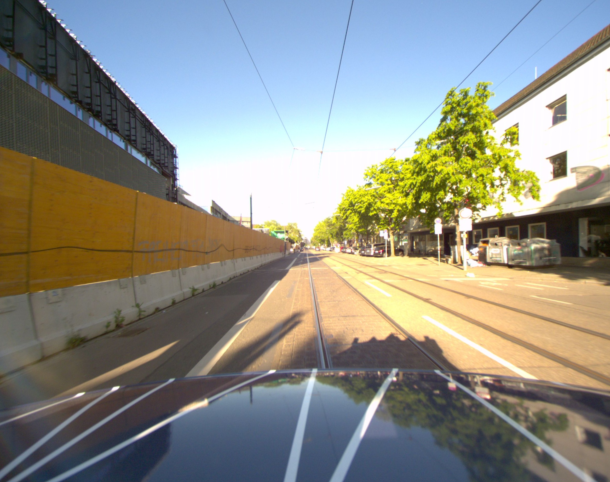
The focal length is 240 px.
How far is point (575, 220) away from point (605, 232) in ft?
5.66

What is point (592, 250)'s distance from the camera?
41.5 feet

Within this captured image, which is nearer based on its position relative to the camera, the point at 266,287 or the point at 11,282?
the point at 11,282

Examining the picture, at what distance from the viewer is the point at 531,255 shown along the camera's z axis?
11.3 metres

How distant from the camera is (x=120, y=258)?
5406mm

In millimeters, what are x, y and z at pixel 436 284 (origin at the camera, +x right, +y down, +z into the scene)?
(5286, 1754, 9254)

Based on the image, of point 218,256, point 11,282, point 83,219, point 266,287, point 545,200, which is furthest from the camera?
point 545,200

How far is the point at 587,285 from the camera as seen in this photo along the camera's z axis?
8.23 m

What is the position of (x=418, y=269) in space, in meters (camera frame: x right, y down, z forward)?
(7.59, 1.92, 15.53)

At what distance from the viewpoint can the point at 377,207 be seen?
90.8ft

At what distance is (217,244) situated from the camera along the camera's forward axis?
10.9m

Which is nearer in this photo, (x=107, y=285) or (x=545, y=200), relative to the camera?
(x=107, y=285)

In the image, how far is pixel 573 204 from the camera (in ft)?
37.7

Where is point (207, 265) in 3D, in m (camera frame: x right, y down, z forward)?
(-4.00, 1.01, 9.96)

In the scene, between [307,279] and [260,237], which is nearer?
[307,279]

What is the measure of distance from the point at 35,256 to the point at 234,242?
987 centimetres

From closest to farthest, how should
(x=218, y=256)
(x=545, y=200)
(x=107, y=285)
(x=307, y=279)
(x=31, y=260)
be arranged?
(x=31, y=260) < (x=107, y=285) < (x=218, y=256) < (x=307, y=279) < (x=545, y=200)

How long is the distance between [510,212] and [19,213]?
2360 centimetres

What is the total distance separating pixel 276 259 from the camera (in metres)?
30.5

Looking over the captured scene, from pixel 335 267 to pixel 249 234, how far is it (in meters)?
6.79

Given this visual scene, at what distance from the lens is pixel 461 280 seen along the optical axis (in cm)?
1013

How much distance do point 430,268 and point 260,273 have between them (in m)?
11.6

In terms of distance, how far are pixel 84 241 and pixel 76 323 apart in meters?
1.46
